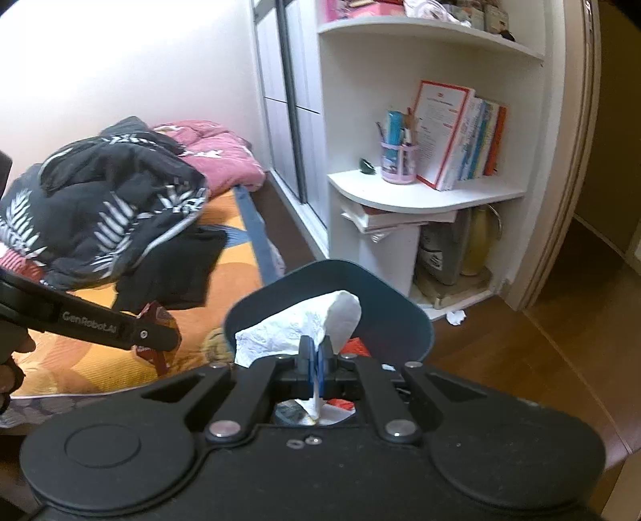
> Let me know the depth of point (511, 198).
Roughly 0.677 m.
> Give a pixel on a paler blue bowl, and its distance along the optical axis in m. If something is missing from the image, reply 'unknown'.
unknown
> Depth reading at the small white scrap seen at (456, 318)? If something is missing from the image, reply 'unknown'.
Roughly 0.865 m.
